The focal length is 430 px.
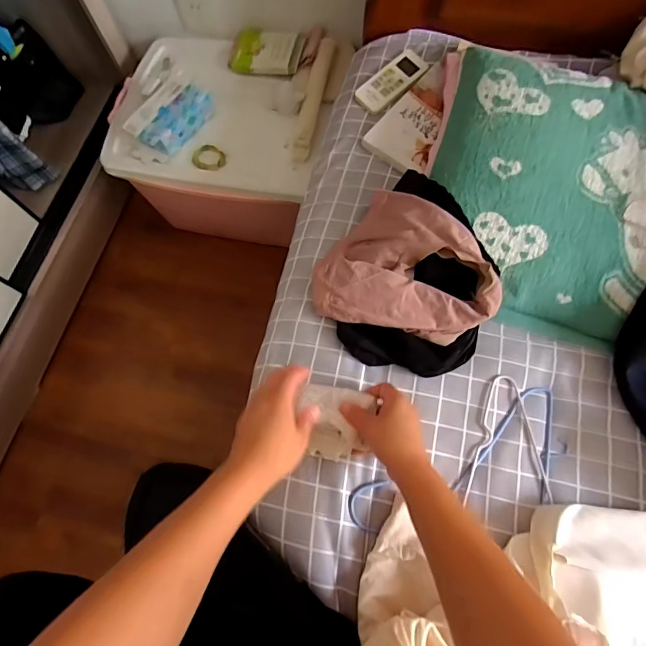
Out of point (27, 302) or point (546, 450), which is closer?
point (546, 450)

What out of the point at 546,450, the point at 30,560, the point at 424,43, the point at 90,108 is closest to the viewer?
the point at 546,450

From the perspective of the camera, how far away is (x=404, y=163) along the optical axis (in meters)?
0.689

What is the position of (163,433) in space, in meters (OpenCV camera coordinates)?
(-0.398, 0.276, 1.066)

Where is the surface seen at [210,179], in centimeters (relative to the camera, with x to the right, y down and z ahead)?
(-24.9, -31.9, 94.7)

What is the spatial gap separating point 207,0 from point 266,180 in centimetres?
49.1

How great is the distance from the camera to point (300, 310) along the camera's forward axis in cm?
61.5

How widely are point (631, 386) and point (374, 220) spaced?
1.287 feet

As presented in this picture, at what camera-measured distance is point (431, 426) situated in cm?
54.9

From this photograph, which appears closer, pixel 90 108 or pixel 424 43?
pixel 424 43

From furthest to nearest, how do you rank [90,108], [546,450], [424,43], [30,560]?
[90,108] > [30,560] > [424,43] > [546,450]

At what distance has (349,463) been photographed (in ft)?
1.751

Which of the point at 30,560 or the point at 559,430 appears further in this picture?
the point at 30,560

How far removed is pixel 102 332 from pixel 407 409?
0.958m

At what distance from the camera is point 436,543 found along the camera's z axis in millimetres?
386

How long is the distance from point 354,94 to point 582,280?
1.595ft

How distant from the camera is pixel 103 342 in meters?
1.138

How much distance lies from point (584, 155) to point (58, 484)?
4.076ft

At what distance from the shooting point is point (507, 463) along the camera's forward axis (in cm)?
53.0

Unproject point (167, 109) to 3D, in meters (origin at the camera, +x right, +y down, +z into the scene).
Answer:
(-0.340, -0.465, 0.933)

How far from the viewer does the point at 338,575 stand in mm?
491

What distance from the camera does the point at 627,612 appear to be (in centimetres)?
44.6

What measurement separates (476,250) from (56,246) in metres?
1.027
